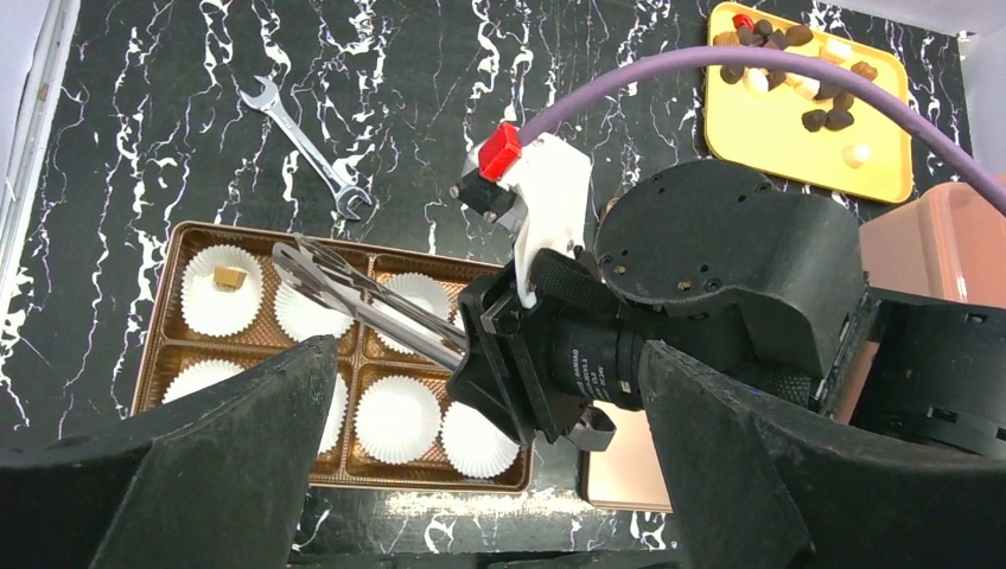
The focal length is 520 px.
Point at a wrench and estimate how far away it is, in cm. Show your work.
Location: (346, 192)
Edge pixels: (261, 95), (353, 204)
Apparent size = sqrt((353 - 261)**2 + (204 - 95)**2) = 143 px
Physical size ~ 14.1 cm
Distance from the camera = focal length * physical size / apparent size = 520 * 14.1 / 143 = 51.3 cm
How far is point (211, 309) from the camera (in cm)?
43.4
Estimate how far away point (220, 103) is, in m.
0.491
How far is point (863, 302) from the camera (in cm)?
17.5
